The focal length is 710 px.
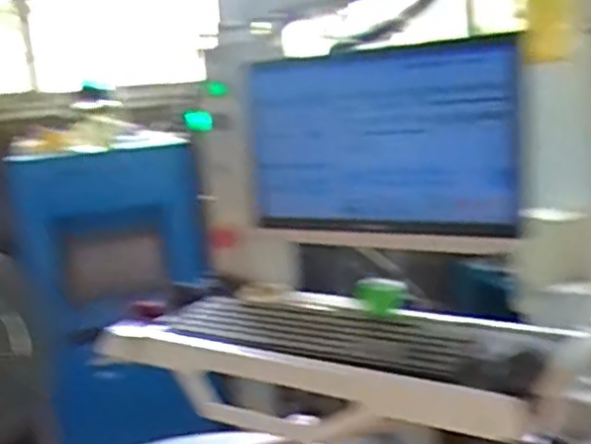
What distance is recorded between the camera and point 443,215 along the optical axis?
3.488ft

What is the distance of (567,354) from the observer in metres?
0.837

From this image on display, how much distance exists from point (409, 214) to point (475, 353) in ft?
0.963

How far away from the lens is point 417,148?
3.491 feet

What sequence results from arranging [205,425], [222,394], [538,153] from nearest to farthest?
[222,394], [538,153], [205,425]

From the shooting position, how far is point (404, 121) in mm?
1071

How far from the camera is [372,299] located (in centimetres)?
103.4

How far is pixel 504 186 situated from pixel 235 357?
1.529 feet

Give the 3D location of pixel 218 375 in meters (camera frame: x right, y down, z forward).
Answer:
(-0.100, 0.198, 0.913)

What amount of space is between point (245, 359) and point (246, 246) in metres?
0.422

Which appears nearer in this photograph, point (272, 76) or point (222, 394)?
point (222, 394)

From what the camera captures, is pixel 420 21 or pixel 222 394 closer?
pixel 222 394

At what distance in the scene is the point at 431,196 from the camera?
1.065 metres

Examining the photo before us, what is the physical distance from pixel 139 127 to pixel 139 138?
4.3cm

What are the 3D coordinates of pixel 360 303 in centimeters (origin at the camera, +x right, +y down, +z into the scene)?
(10.0, 12.4, 107.5)

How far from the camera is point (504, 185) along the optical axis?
1037 mm

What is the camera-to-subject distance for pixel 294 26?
1.834m

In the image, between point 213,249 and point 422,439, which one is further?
point 422,439

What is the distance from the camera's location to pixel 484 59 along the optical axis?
0.999m

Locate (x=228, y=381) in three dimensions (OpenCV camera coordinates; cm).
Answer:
(-8.7, 20.6, 91.3)

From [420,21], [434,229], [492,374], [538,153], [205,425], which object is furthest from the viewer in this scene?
[420,21]

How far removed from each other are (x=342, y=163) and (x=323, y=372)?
0.359 metres

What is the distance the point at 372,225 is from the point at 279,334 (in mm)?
240
